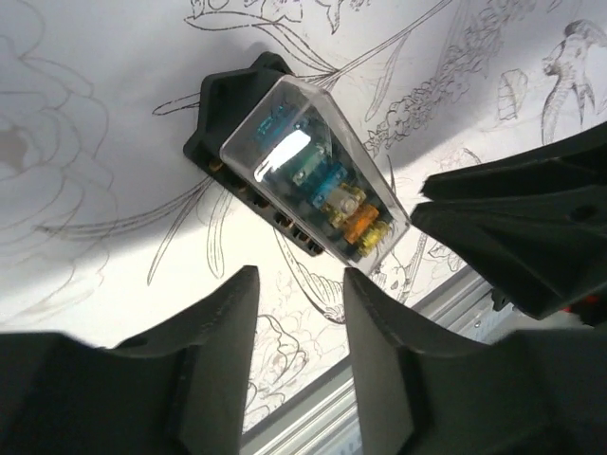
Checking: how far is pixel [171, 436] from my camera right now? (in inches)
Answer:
Looks like 2.5 in.
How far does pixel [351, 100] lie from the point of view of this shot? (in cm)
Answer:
It's about 17.9 cm away.
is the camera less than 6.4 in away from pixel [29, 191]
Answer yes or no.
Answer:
Yes
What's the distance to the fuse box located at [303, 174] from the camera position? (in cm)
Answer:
Close to 13.6 cm.
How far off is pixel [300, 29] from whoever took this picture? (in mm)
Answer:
Around 148 mm.
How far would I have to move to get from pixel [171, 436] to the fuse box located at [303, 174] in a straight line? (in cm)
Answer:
Roughly 9.4 cm.
